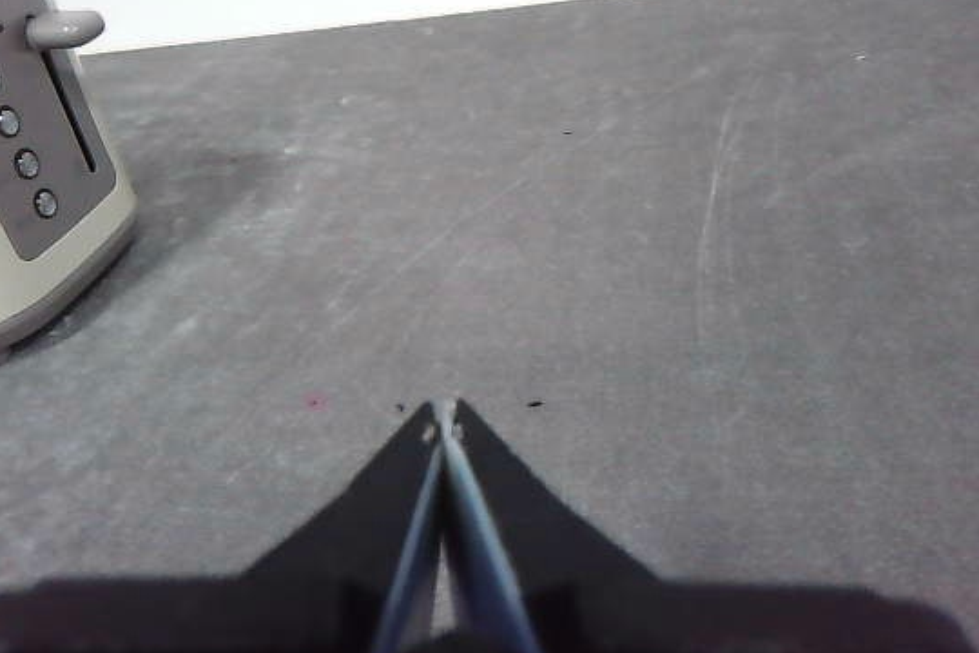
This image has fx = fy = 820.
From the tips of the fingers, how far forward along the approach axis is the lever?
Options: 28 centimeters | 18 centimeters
28 centimeters

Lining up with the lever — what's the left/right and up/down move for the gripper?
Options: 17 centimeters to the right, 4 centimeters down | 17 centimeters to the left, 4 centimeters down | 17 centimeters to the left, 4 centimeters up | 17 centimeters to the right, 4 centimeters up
17 centimeters to the left, 4 centimeters up

